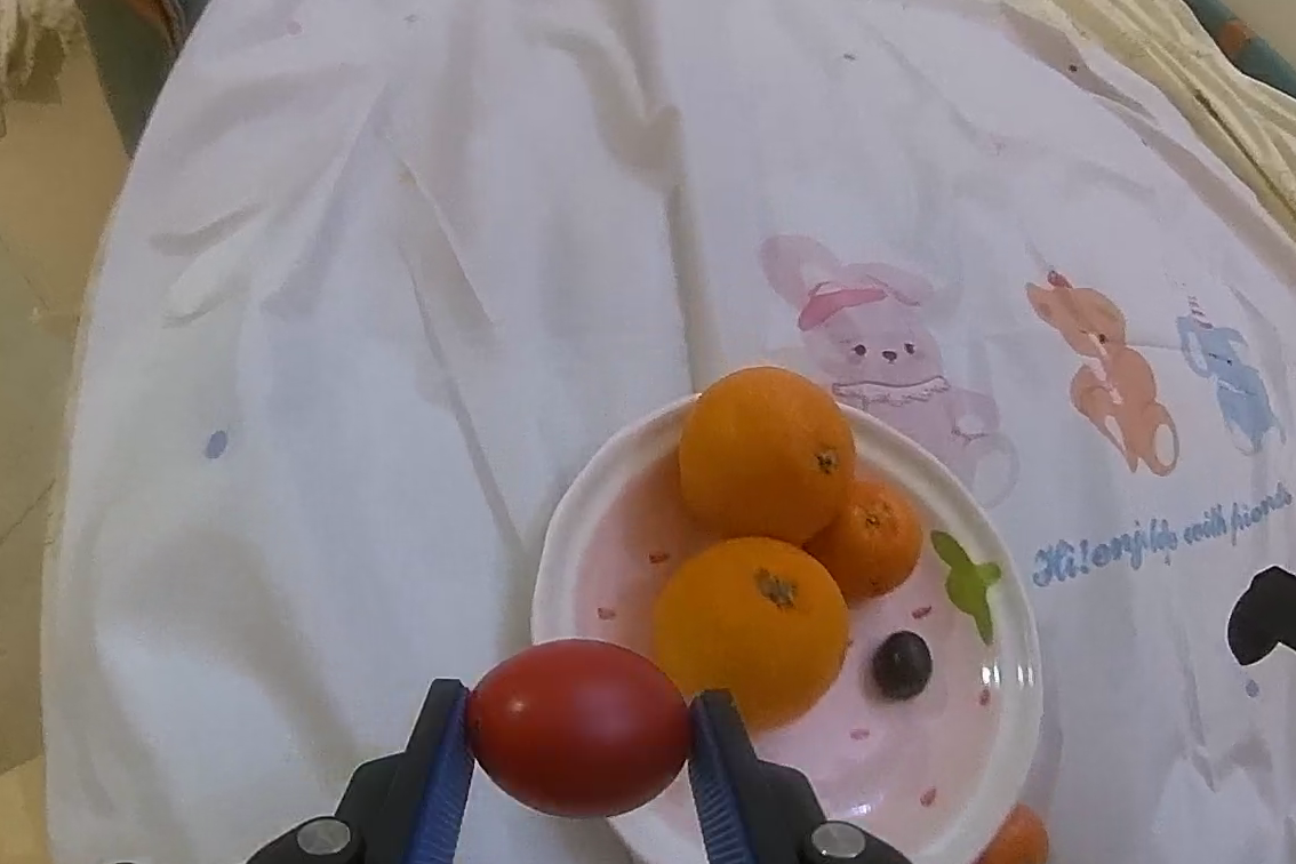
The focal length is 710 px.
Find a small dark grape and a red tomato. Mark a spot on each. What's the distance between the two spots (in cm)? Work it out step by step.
Small dark grape: at (903, 664), depth ≈ 23.8 cm
Red tomato: at (581, 727), depth ≈ 10.2 cm
Offset in the image plane ≈ 12.1 cm
Depth offset = 23.8 - 10.2 = 13.6 cm
Total distance = sqrt(offset in the image plane^2 + depth offset^2) = sqrt(12.1^2 + 13.6^2) = 18.2 cm
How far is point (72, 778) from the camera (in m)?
0.193
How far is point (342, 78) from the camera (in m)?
0.301
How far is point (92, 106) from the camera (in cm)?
44.5
